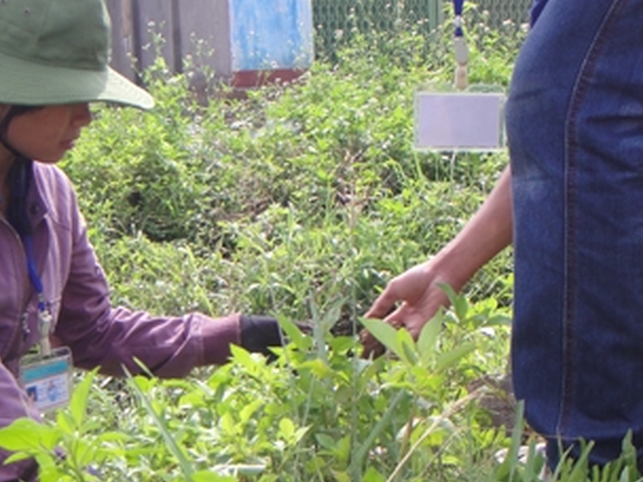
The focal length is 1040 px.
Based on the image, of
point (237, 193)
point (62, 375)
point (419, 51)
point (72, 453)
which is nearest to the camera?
point (72, 453)

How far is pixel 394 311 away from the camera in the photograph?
2003 mm

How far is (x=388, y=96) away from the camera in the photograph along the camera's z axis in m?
5.58

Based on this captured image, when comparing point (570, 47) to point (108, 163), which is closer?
point (570, 47)

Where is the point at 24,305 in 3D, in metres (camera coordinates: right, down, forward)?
(-0.62, 0.13, 2.19)

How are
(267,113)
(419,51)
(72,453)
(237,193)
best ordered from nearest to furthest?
(72,453), (237,193), (267,113), (419,51)

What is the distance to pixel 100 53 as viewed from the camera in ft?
6.87

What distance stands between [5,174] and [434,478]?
1.20m

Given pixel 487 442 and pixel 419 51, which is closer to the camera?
pixel 487 442

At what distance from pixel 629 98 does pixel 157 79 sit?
5373 millimetres

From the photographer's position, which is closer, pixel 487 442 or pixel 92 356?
pixel 487 442

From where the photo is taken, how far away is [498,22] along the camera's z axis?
34.9ft

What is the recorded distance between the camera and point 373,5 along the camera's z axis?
36.7ft

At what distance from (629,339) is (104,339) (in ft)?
4.58

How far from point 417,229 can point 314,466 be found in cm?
238

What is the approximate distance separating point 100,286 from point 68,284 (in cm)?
8

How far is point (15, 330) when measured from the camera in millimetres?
2178

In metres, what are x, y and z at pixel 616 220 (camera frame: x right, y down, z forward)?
(0.39, -0.03, 1.38)

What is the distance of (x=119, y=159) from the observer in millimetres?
4706

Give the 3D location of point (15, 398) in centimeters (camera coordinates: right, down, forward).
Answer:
(-54, 27, 187)

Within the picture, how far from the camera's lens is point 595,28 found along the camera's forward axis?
1362mm

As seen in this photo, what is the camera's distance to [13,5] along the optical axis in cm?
201

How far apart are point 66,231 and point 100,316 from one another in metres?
0.23
